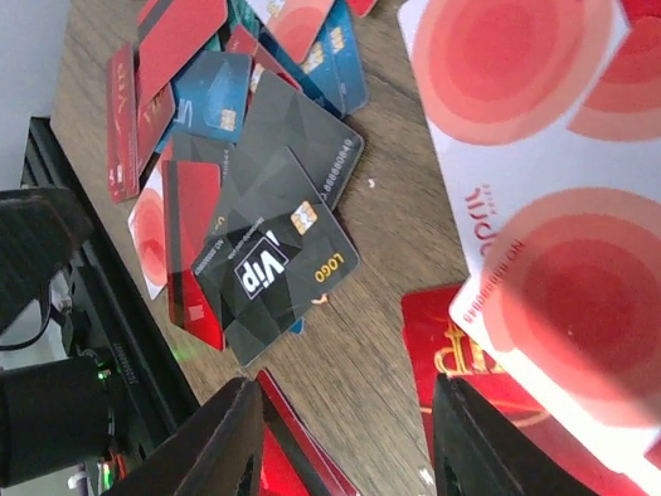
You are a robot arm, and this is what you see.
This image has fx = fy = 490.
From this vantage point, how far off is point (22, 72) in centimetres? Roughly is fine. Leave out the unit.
45
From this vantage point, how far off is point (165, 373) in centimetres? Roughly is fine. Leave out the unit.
29
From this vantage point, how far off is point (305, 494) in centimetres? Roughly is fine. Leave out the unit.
19
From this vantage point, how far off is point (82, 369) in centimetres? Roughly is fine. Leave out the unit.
30
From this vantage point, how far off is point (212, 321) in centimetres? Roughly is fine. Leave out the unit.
23
